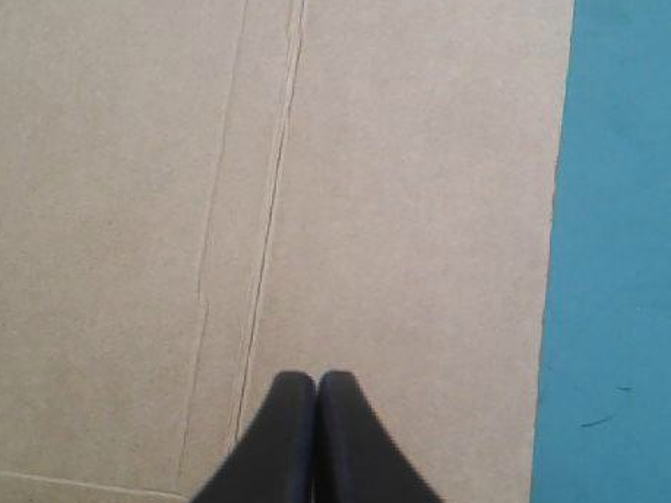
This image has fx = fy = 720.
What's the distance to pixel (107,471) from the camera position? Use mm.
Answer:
I'd estimate 240 mm.
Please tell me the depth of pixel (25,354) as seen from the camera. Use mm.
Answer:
It's 246 mm away.
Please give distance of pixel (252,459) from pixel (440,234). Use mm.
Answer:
Close to 176 mm.
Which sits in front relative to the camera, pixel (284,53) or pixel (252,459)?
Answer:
Should be pixel (252,459).
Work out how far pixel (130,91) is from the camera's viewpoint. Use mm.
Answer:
262 mm from the camera.
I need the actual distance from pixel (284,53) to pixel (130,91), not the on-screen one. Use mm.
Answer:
Approximately 58 mm.
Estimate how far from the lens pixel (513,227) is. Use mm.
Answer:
I'd estimate 257 mm.
